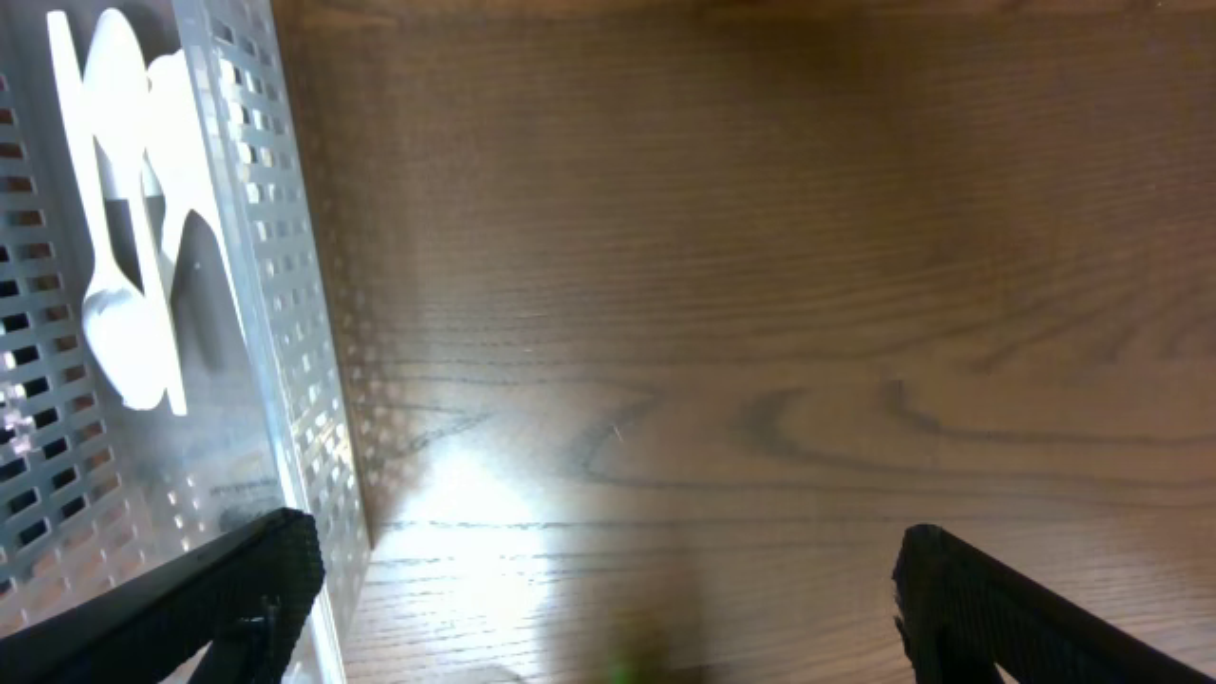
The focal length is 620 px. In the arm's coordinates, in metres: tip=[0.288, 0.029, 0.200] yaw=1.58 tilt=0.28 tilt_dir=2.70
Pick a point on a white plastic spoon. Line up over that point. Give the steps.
White plastic spoon: pixel (120, 316)
Where the gripper would land: (549, 334)
Offset right in the picture ≈ -0.188 m
Offset up in the picture ≈ 0.014 m
Picture right, in the arm's axes = (cos(yaw), sin(yaw)) = (cos(1.58), sin(1.58)) = (-0.009, 1.000)
Picture up, in the arm's axes = (-sin(yaw), cos(yaw)) = (-1.000, -0.009)
Move = offset right · picture right + offset up · picture up = -0.188 · (-0.009, 1.000) + 0.014 · (-1.000, -0.009) = (-0.012, -0.188) m
New position = tip + move = (0.288, 0.029) + (-0.012, -0.188) = (0.276, -0.159) m
Length of the move = √((-0.012)² + (-0.188)²) = 0.188 m
Lined up before moving (within 0.02 m)? 0.188 ≥ 0.02, so no
